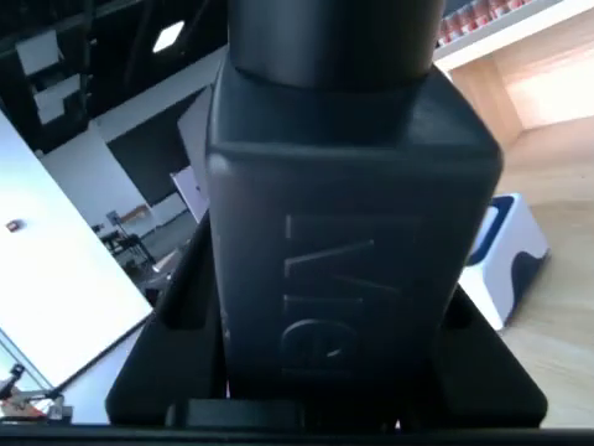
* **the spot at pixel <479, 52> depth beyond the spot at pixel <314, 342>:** 0.505 meters.
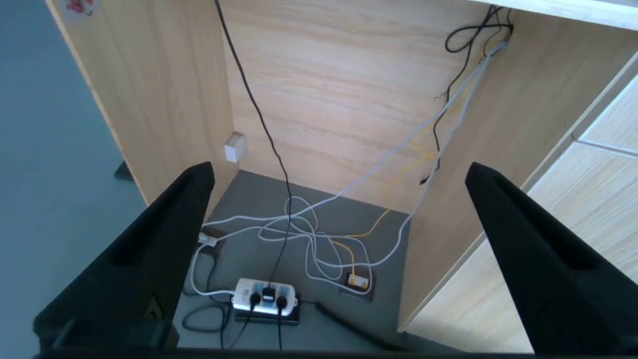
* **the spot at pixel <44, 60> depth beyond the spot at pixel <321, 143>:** 0.611 meters.
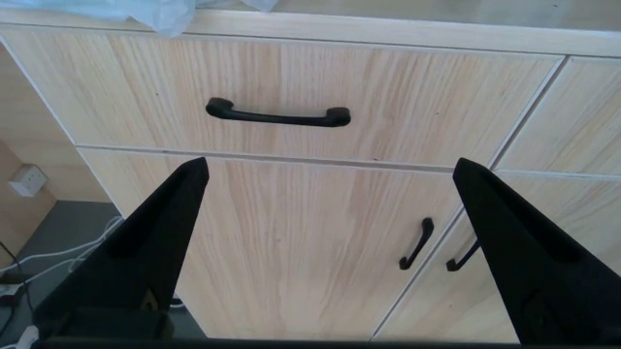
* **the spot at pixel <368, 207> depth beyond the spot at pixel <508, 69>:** 0.136 meters.
